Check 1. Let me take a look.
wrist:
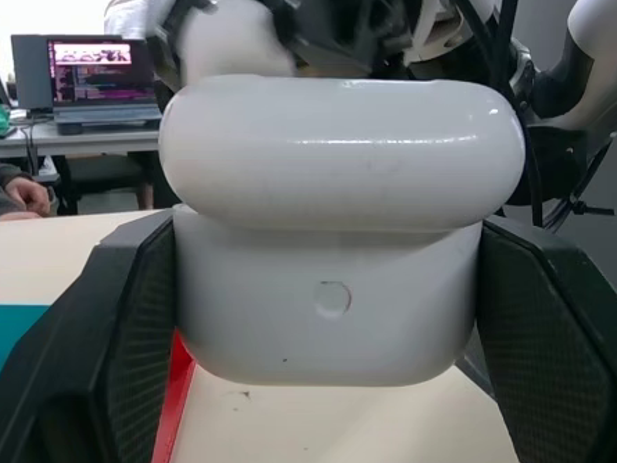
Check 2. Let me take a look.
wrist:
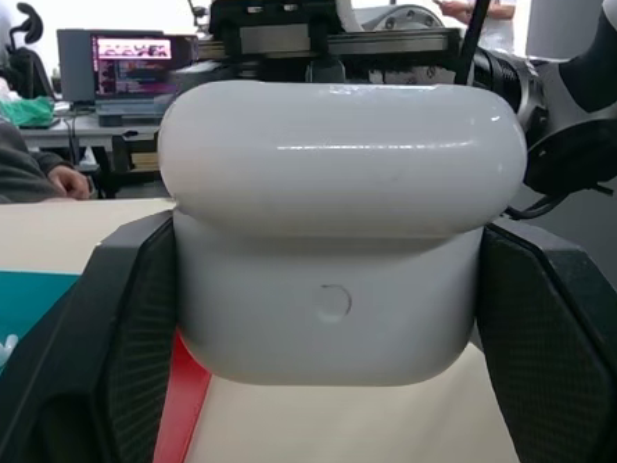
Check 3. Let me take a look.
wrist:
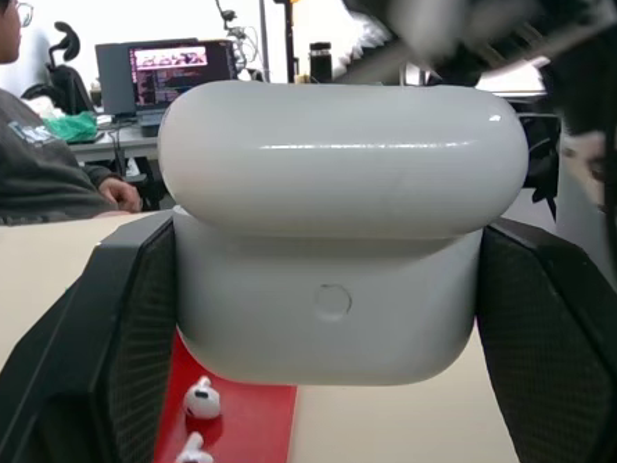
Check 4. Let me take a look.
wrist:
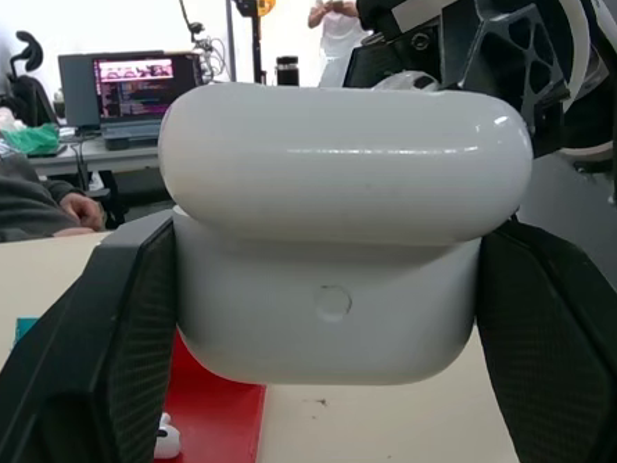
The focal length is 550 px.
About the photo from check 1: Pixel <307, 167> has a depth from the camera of 7.6 centimetres.
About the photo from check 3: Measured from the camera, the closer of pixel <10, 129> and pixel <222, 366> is pixel <222, 366>.
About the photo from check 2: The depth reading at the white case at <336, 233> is 7.8 centimetres.
